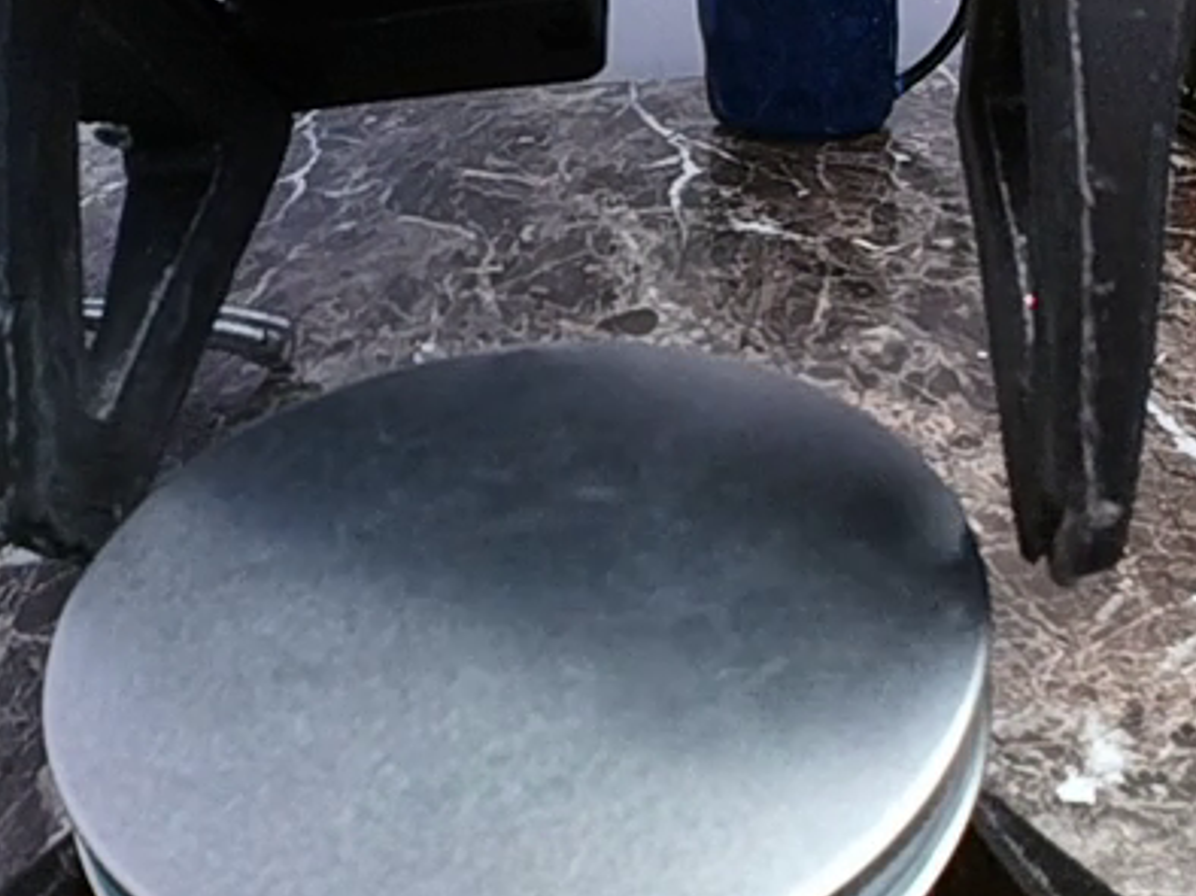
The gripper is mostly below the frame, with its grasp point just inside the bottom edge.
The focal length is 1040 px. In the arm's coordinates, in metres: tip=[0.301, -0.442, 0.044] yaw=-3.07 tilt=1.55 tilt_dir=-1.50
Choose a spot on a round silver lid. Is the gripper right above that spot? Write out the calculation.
Round silver lid: pixel (508, 681)
Going straight down, the gripper lands at: (546, 873)
Gap right in the picture ≈ 0.000 m
Gap up in the picture ≈ -0.004 m
Picture right, in the arm's axes = (cos(yaw), sin(yaw)) = (cos(-3.07), sin(-3.07)) = (-0.997, -0.072)
Picture up, in the arm's axes = (-sin(yaw), cos(yaw)) = (0.072, -0.997)
Move = gap right * picture right + gap up * picture up = 0.000 * (-0.997, -0.072) + (-0.004) * (0.072, -0.997) = (0.000, 0.004) m
Target = tip + move = (0.301, -0.442) + (0.000, 0.004) = (0.301, -0.438) m
Length of the move = sqrt(0.000^2 + 0.004^2) = 0.004 m
Lined up (within 0.02 m)? 0.004 < 0.02, so yes
